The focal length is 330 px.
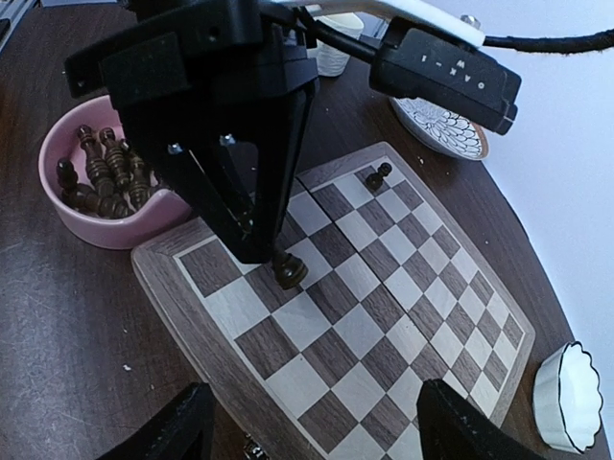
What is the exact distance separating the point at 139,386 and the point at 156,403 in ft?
0.049

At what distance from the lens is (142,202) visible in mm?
202

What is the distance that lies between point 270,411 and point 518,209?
0.512 metres

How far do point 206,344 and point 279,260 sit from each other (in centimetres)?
7.2

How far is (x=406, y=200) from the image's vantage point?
0.313 m

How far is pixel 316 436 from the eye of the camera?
167mm

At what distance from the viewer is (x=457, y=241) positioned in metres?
0.316

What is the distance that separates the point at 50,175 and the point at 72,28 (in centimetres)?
29.0

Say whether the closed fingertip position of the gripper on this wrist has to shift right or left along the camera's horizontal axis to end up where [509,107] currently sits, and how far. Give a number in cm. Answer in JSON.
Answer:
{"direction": "right", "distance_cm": 6.3}

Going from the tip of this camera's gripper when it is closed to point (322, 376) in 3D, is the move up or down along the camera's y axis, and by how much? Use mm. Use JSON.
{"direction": "down", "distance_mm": 38}

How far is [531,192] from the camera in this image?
459 mm

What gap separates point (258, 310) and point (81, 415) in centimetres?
13.4

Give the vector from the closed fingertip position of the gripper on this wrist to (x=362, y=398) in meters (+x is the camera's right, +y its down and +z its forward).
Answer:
(0.031, 0.057, 0.099)

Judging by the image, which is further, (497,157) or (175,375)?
(497,157)

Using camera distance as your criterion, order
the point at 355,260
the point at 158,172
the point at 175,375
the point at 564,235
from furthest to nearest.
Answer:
the point at 564,235 → the point at 355,260 → the point at 175,375 → the point at 158,172

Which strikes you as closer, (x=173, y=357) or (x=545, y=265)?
(x=173, y=357)

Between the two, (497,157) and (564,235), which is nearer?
(564,235)

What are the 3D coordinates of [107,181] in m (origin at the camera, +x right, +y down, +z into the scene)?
(-0.143, -0.032, 0.196)

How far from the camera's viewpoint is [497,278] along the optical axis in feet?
1.033

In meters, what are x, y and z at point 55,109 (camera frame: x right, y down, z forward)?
(-0.244, -0.112, 0.228)

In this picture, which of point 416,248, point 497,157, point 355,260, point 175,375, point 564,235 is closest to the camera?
point 175,375

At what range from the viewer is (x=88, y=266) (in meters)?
0.185

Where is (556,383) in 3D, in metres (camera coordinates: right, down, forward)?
(0.259, 0.165, 0.248)

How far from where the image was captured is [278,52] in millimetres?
77

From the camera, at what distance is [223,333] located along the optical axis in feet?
0.591

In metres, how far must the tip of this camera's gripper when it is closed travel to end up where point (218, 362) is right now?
0.098

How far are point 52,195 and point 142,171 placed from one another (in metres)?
0.072
